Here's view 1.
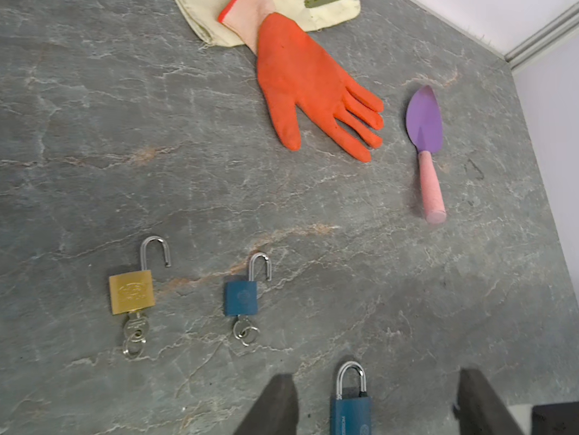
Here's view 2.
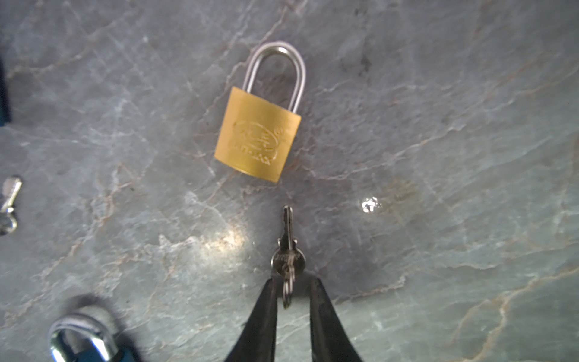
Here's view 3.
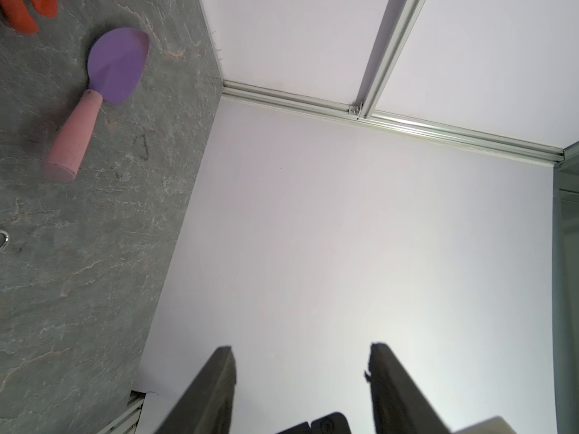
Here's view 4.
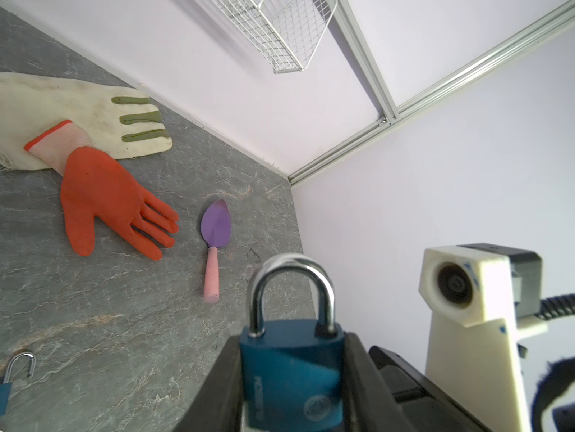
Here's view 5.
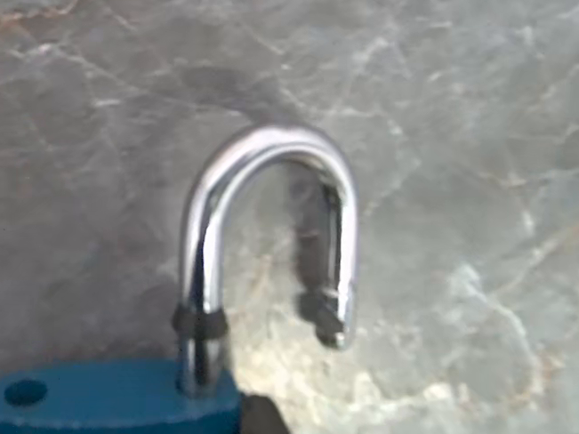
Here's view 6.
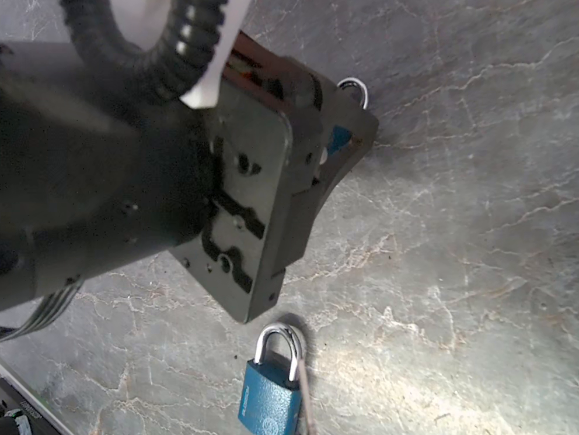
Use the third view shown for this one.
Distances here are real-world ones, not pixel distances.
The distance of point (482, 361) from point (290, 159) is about 65.4 centimetres.
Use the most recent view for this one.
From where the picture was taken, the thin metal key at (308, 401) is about 21.1 centimetres away.
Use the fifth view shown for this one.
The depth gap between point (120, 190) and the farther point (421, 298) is 2.3 centimetres.
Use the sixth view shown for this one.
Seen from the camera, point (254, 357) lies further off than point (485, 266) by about 7.0 centimetres.
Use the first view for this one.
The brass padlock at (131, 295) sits 28.4 centimetres from the camera.
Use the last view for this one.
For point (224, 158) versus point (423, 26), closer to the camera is point (224, 158).
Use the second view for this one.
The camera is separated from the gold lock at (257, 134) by 6.8 centimetres.
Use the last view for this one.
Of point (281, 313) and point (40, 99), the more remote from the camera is point (281, 313).
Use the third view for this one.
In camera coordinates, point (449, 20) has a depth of 47.9 centimetres.
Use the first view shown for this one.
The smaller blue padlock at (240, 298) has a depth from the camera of 31.4 centimetres.
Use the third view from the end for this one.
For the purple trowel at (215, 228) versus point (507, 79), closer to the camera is the purple trowel at (215, 228).
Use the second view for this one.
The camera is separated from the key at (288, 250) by 9.1 centimetres.
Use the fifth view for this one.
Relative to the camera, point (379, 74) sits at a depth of 11.1 centimetres.
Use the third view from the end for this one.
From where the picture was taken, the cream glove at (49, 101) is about 34.1 centimetres away.
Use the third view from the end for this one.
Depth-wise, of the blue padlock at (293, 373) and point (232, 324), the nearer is the blue padlock at (293, 373).
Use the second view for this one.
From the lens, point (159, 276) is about 9.8 centimetres away.
